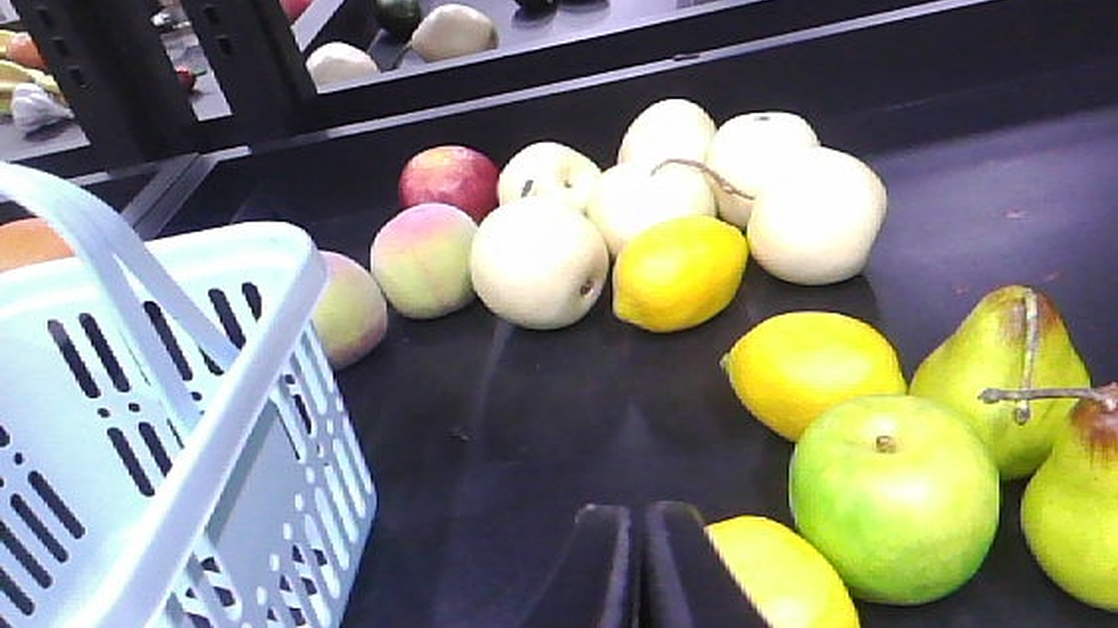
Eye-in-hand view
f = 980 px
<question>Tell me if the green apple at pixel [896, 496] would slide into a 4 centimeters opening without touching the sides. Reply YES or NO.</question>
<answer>NO</answer>
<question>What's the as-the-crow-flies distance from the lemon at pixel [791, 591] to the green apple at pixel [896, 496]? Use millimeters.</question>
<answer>52 millimeters</answer>
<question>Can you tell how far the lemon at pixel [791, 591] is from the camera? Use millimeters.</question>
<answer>351 millimeters</answer>
